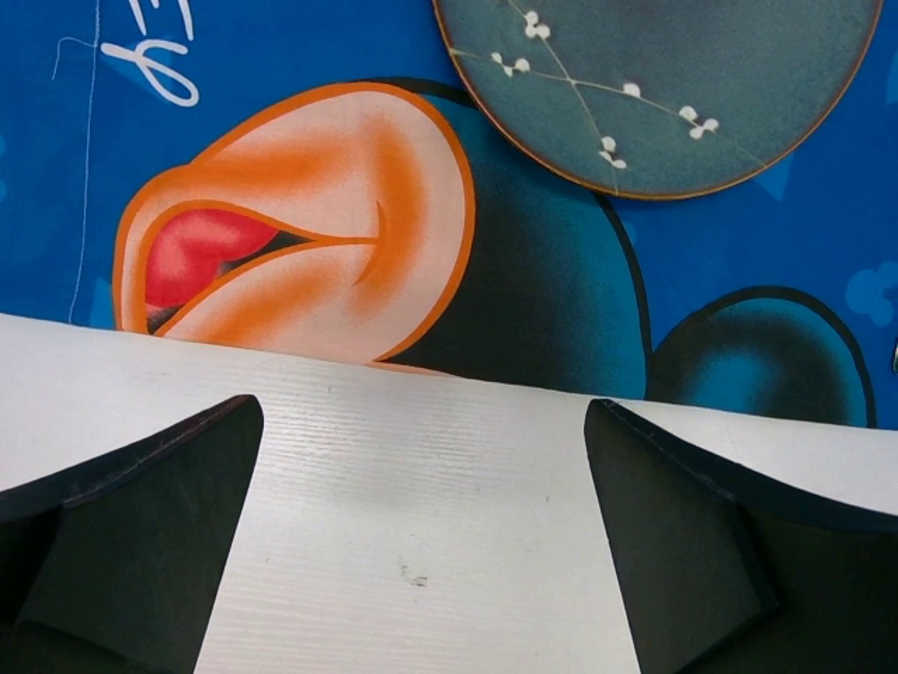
If the hand keeps moving straight where it points, how far until the fingertips are level with the dark teal plate @ x=643, y=98? Use cm. -> 18.3 cm
lateral offset of the dark teal plate @ x=643, y=98 from the gripper fingers? Use cm. -> right by 10.3 cm
